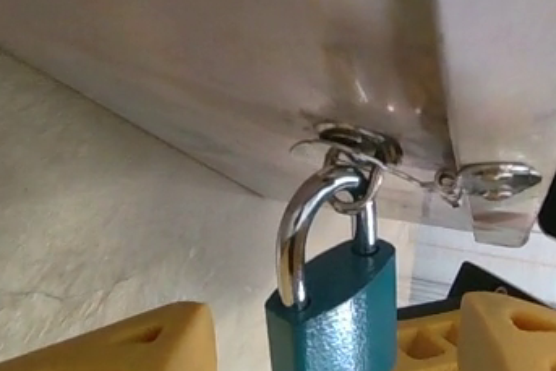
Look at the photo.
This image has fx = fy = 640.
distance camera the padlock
93 mm
